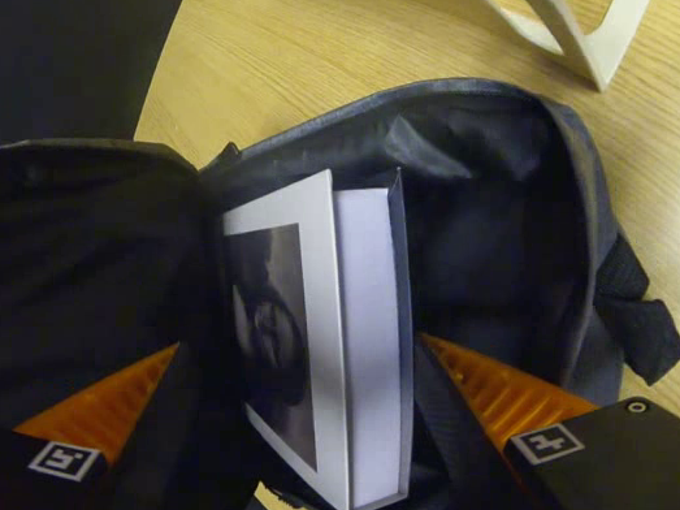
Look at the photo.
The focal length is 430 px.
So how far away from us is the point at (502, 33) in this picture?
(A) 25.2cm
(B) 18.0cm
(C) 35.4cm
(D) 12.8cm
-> B
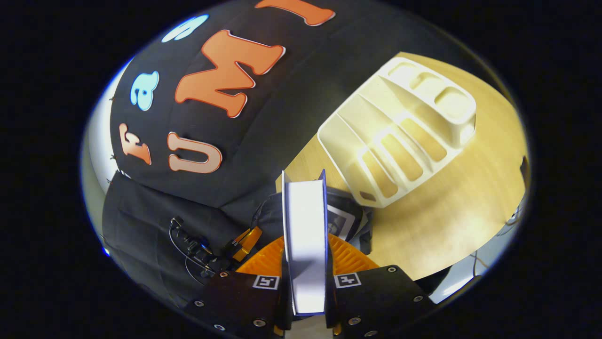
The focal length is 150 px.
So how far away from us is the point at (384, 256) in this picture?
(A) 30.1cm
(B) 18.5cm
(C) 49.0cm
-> A
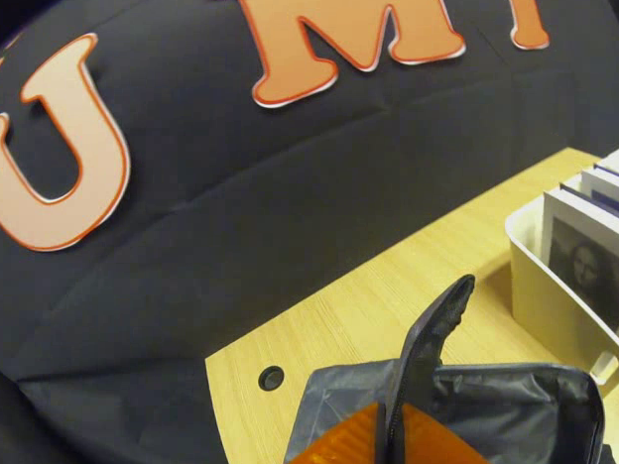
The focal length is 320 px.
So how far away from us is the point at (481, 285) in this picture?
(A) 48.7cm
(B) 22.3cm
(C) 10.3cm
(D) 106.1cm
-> A
